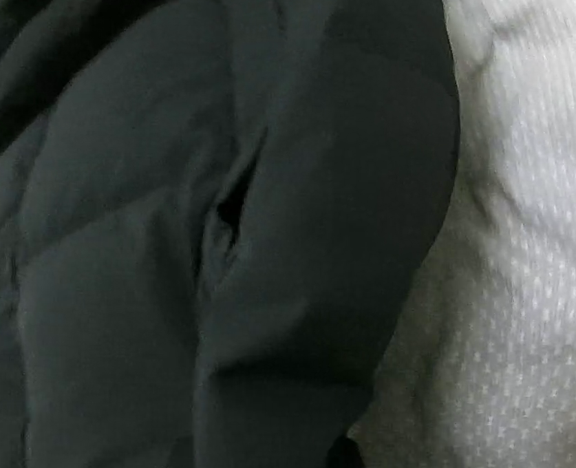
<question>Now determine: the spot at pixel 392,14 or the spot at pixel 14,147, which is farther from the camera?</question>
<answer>spot at pixel 14,147</answer>
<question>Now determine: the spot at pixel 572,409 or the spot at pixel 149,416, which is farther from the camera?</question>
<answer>spot at pixel 149,416</answer>
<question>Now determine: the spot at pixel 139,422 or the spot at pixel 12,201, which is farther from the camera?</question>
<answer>spot at pixel 12,201</answer>
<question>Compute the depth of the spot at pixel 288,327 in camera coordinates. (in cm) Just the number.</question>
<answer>9.4</answer>
